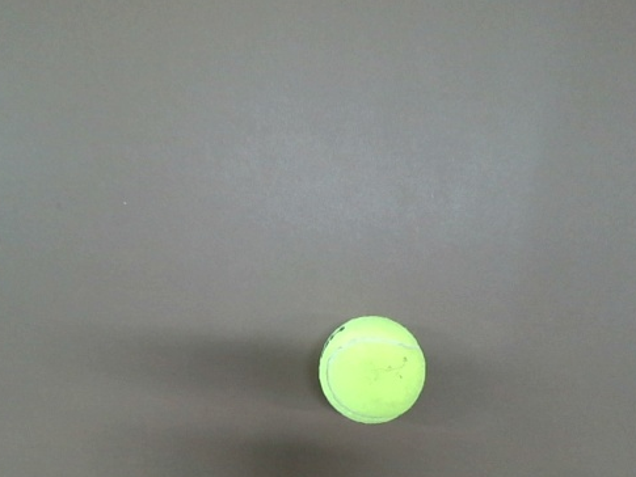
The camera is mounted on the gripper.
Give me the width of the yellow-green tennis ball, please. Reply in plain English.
About 6.4 cm, judging by the image.

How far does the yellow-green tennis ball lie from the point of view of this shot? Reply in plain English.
Approximately 29.9 cm.

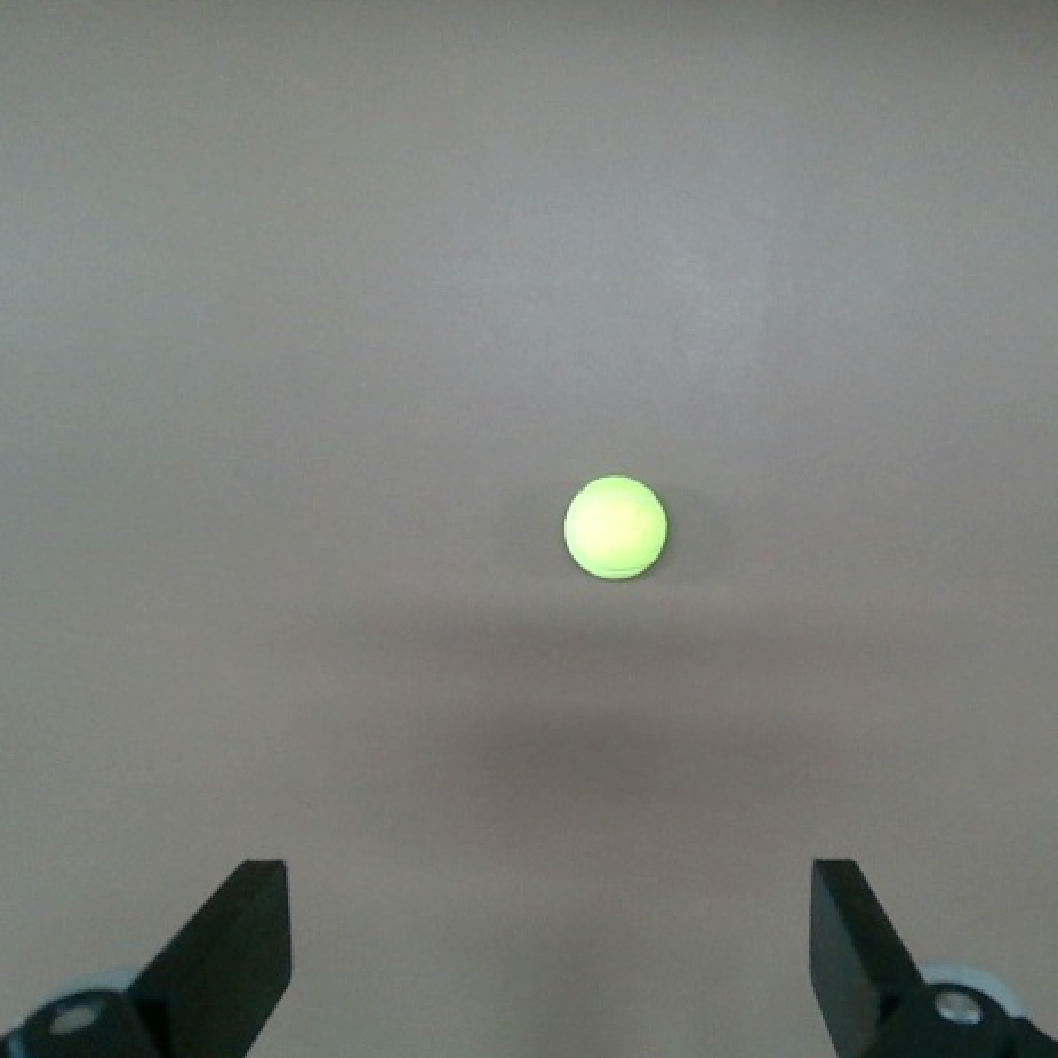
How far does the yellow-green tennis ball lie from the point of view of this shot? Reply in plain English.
Approximately 55.9 cm.

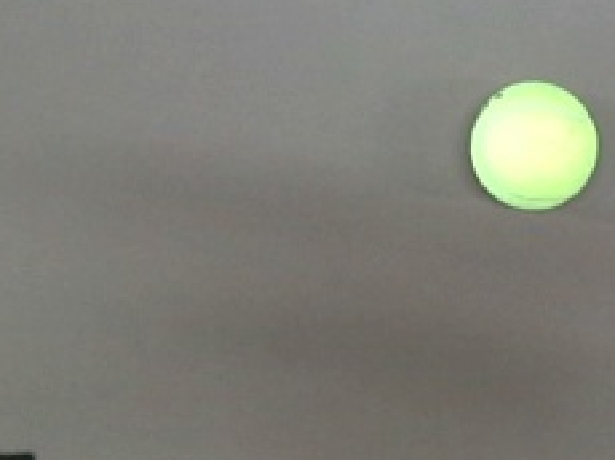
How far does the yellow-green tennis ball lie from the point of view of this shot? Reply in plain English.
Approximately 52.4 cm.

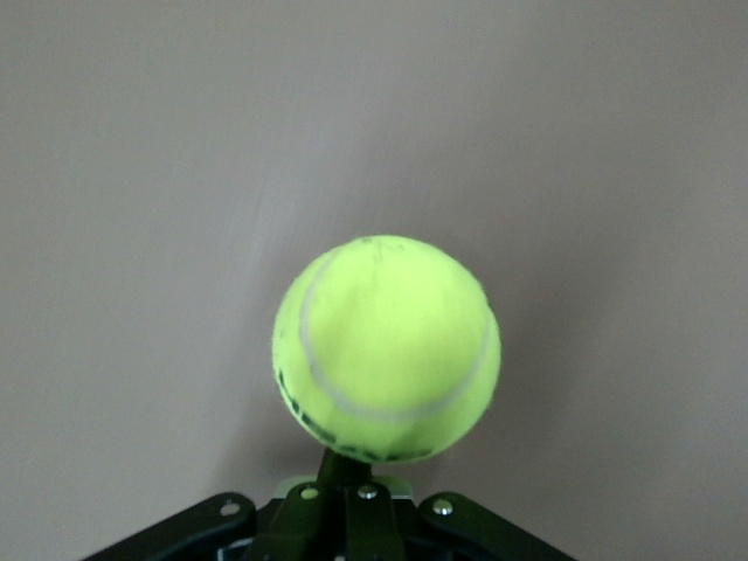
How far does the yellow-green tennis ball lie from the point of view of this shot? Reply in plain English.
Approximately 12.3 cm.

